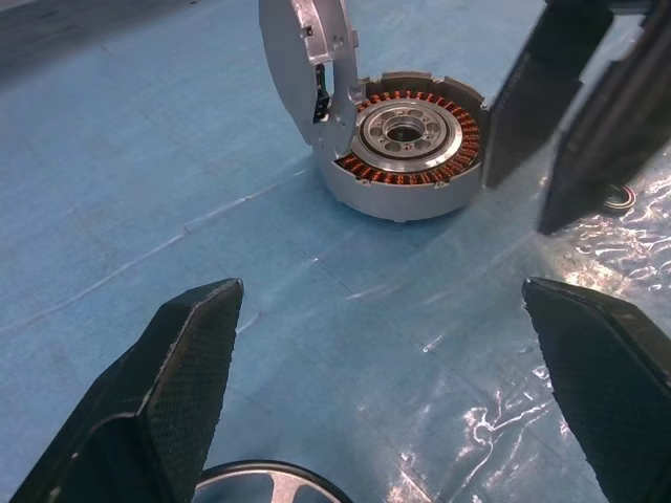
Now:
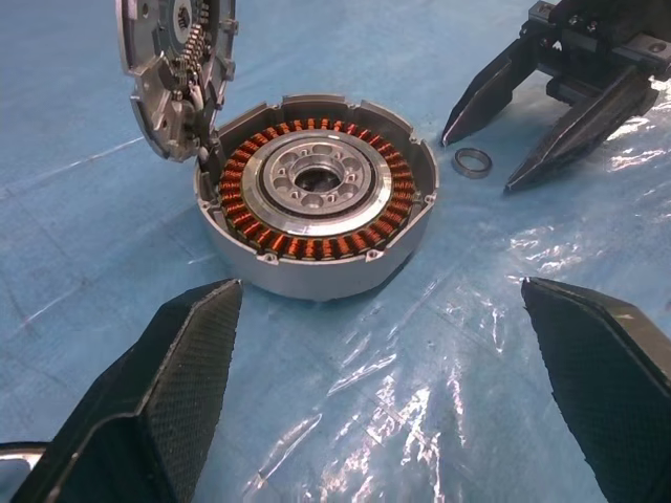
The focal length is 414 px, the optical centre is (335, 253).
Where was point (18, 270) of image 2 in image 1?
hidden
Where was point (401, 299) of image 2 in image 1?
hidden
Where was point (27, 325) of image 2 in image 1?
hidden
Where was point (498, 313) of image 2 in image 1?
hidden
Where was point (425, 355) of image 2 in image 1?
hidden
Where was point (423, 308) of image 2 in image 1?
hidden
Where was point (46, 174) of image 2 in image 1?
[213, 213]
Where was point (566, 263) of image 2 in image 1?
out of view
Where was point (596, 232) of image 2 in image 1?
out of view
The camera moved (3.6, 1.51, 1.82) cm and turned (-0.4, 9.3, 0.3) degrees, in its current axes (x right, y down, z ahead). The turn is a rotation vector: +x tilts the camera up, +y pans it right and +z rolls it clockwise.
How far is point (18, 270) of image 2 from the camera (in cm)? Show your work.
In image 1: hidden, so can't triangulate
Depth by eye: about 16.3 cm
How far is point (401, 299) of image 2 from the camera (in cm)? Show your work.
In image 1: hidden, so can't triangulate
Depth by eye: about 15.9 cm
